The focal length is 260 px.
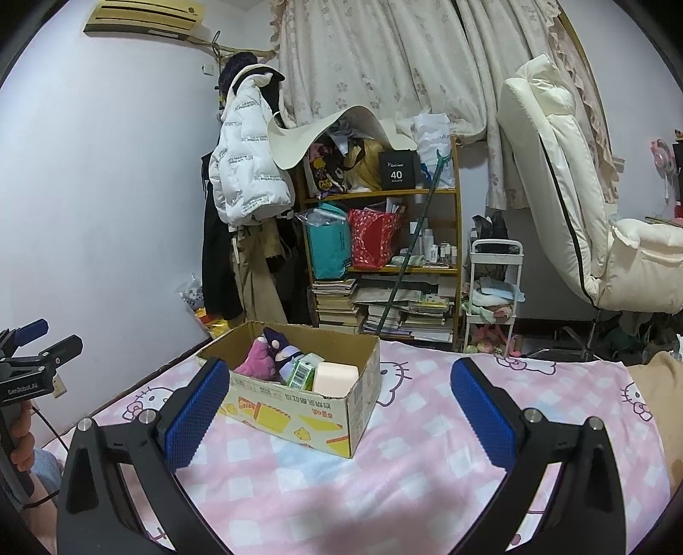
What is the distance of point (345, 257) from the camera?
1.145m

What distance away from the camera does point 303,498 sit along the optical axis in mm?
230

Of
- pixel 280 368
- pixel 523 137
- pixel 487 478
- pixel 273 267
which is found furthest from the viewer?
pixel 273 267

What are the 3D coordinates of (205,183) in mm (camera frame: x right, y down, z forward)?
(-648, -484, 1089)

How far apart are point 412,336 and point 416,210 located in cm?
59.0

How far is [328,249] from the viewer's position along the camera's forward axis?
111.7cm

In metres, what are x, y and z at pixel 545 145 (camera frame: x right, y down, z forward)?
(0.538, -0.362, 0.461)

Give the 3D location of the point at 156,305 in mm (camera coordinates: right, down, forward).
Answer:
(-908, 108, 1075)

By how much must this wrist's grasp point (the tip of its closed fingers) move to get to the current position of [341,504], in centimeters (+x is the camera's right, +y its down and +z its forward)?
(0.1, 21.4, 9.2)

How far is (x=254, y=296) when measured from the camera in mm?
1251

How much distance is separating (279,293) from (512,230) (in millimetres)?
1189

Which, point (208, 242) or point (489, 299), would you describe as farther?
point (208, 242)

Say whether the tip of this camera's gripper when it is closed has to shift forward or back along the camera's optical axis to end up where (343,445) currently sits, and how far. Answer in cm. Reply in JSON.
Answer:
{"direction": "forward", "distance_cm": 14.7}

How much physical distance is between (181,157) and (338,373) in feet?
4.625

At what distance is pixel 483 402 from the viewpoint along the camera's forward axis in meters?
0.075

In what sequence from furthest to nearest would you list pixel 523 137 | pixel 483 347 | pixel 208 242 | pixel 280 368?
pixel 208 242 → pixel 483 347 → pixel 523 137 → pixel 280 368

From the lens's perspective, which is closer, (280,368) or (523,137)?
(280,368)

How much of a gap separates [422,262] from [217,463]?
1.021 m

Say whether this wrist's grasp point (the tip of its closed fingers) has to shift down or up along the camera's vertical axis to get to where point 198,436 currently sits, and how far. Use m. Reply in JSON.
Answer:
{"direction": "down", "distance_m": 0.018}

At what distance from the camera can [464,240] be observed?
3.545 ft

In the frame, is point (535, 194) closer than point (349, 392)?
No

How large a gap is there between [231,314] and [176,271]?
0.379 metres

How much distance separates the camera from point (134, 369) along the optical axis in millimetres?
949

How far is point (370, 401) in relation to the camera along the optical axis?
348 mm

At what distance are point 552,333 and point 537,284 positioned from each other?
0.303 meters

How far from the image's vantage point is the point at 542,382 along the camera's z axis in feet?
1.139

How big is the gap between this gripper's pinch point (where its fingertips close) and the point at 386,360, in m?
0.394
